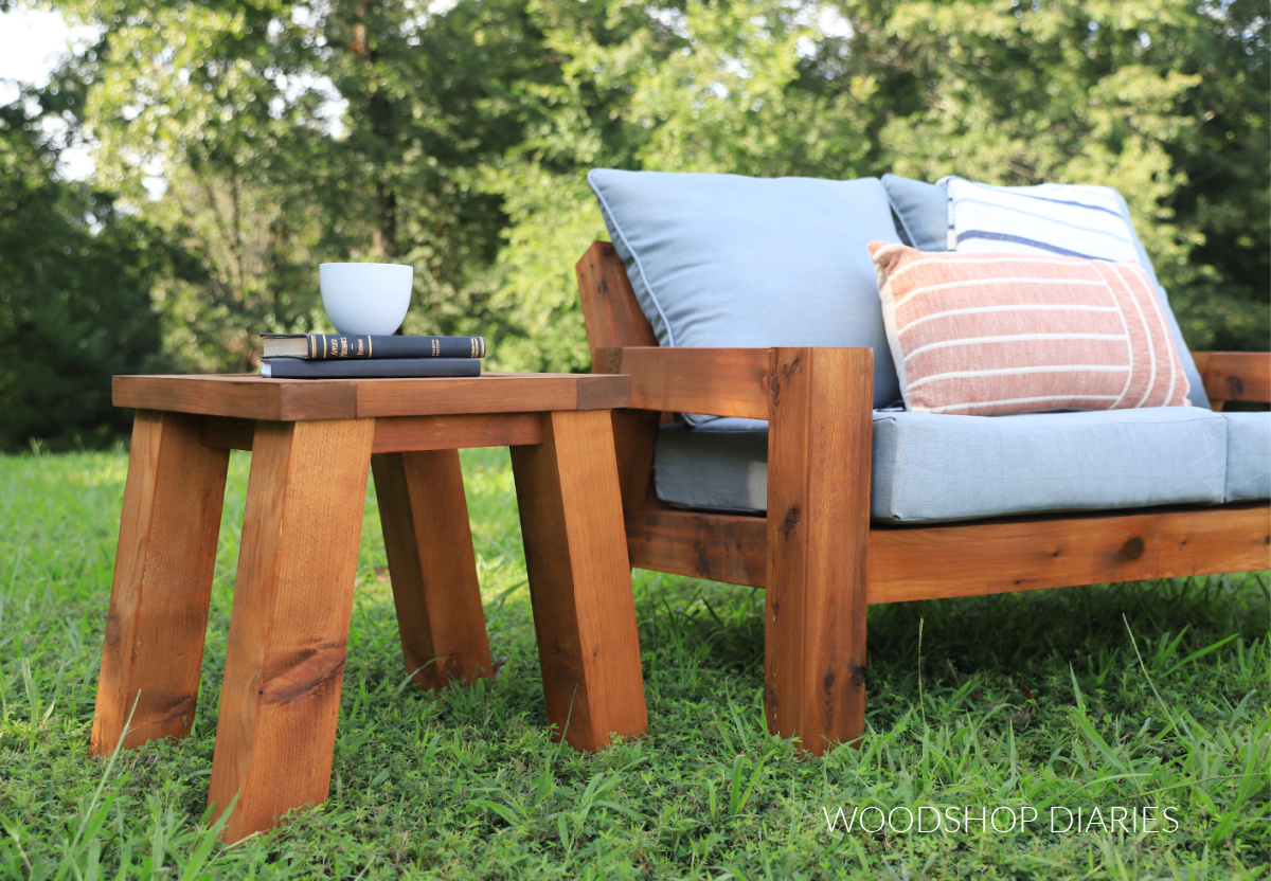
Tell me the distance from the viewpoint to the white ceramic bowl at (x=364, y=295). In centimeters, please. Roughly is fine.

Its depth is about 170 centimeters.

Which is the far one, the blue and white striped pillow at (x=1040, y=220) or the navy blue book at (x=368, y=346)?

The blue and white striped pillow is deeper.

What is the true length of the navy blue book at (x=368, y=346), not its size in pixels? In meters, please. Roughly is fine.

My estimate is 0.25 meters.

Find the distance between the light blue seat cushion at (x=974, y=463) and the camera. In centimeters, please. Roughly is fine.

Somewhere near 172 centimeters.

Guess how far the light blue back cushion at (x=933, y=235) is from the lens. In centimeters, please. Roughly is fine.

236 centimeters, roughly.

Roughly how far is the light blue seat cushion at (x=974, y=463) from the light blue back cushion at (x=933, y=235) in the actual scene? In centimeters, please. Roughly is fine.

roughly 74 centimeters

